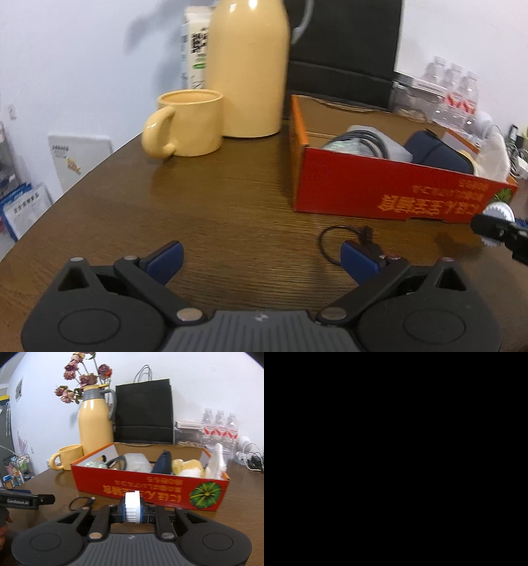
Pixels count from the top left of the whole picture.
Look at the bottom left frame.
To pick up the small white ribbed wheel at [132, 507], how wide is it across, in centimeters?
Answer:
1.3cm
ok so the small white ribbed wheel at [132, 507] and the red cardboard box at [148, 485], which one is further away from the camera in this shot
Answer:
The red cardboard box
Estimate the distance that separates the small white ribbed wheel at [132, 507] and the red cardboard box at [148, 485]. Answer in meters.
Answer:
0.114m
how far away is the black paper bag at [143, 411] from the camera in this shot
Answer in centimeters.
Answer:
46.5cm
